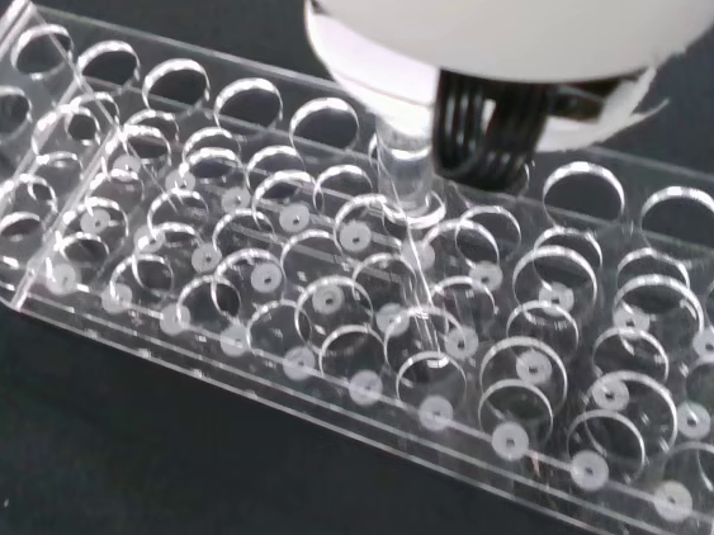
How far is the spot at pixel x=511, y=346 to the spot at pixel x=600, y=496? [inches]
about 2.0 inches

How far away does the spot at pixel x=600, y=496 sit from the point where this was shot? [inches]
about 9.0 inches

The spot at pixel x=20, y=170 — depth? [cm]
about 25.9 centimeters

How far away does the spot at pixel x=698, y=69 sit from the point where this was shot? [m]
about 0.286 meters

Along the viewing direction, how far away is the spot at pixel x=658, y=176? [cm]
about 19.4 centimeters

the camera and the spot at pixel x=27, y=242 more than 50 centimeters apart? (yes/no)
no

